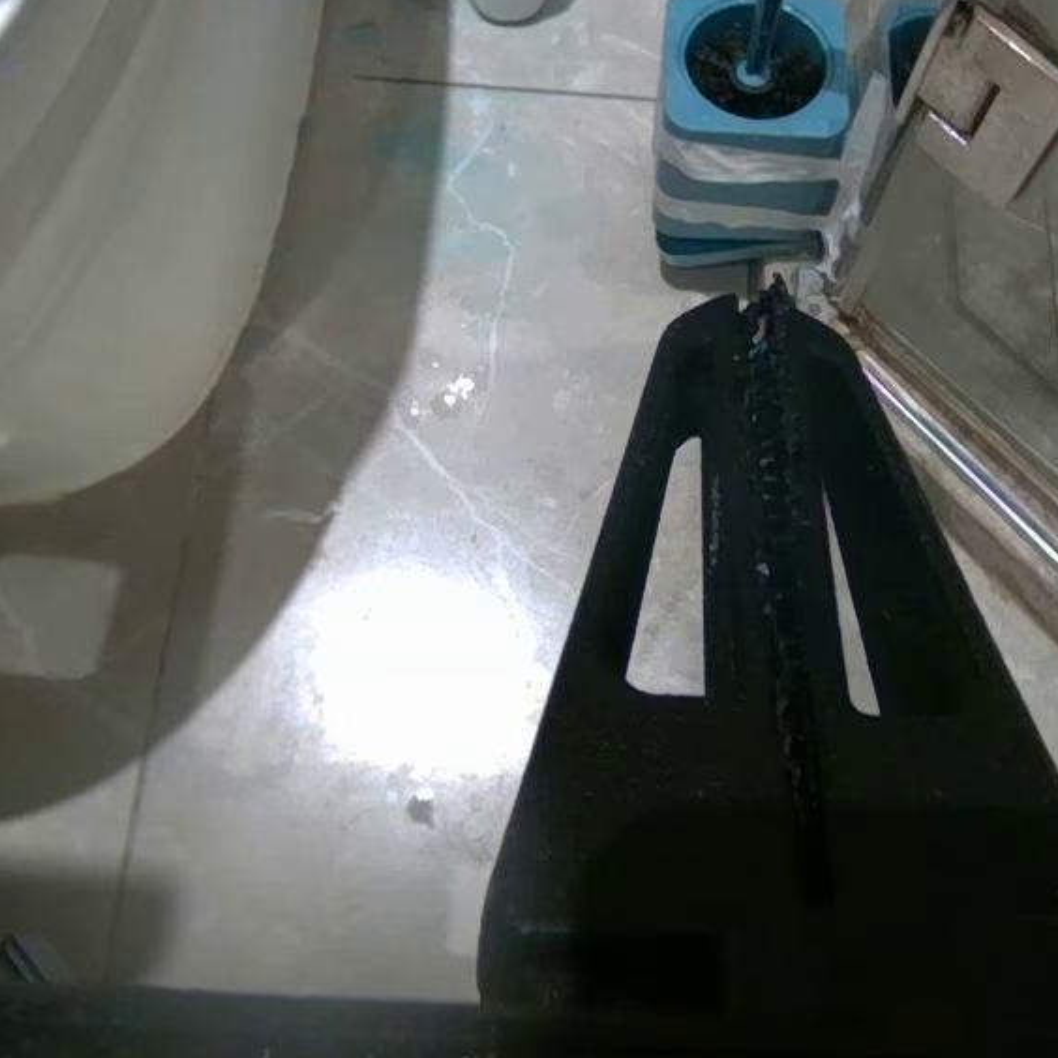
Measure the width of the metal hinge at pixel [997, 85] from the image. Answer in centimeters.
6.5 centimeters.

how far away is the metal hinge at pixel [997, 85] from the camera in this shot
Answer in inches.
19.5 inches.

